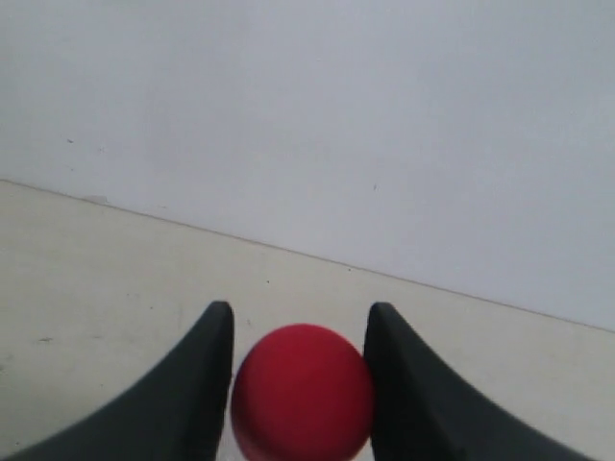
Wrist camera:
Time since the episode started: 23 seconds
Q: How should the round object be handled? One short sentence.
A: Grip it evenly from both sides so it doesn't slip or roll away.
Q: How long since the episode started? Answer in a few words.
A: 23 seconds
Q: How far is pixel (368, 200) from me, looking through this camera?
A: It's 34.5 centimeters away.
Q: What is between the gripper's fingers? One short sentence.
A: A round red object is between the gripper's fingers.
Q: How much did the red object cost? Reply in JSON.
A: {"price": null, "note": "can't tell from the photo"}
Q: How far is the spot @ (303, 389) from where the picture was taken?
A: Looks like 9.8 centimeters.
